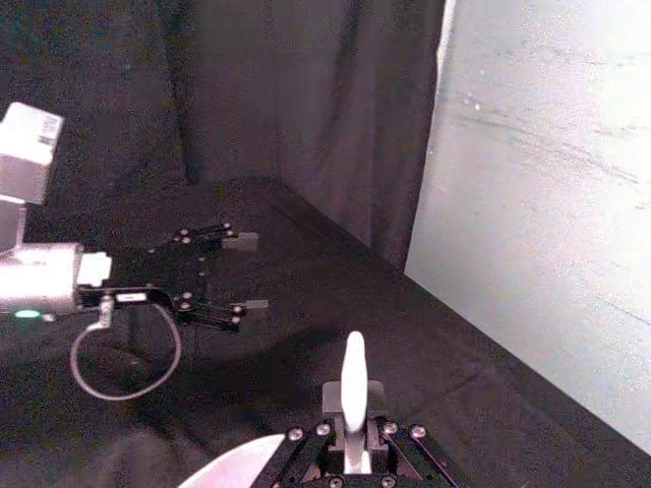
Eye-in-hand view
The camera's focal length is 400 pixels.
Which of pixel (298, 394) and pixel (350, 262) is the camera farther from? Format: JSON Answer: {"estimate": "pixel (350, 262)"}
i need the depth for the point located at (352, 377)
(Unit: cm) Format: JSON Answer: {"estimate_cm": 14.5}
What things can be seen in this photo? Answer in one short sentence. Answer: There is a robot arm with an open two-fingered gripper, another gripper holding a slim white object, part of a pale curved item, dark cloth and a light-coloured panel.
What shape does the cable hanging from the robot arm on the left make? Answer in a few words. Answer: A rounded loop
Tell me: pixel (62, 471) or pixel (422, 179), which is nearer the camera? Format: JSON Answer: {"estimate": "pixel (62, 471)"}
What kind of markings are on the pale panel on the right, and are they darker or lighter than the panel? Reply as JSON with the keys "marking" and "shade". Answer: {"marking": "scuffs and streaks", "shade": "darker"}
